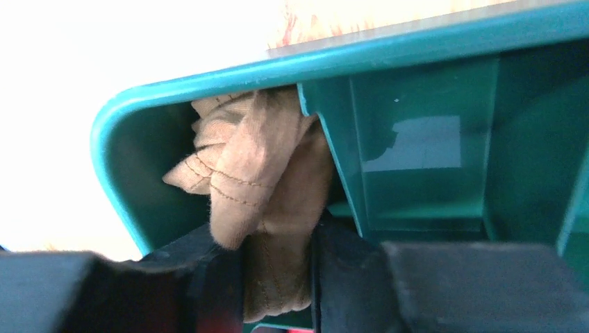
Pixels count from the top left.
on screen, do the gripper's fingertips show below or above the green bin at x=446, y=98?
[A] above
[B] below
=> B
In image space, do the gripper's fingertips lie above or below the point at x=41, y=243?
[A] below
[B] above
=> B
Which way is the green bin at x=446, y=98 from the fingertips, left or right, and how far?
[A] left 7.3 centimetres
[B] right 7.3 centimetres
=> B
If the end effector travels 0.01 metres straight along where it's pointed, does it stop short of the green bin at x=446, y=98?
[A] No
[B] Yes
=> B
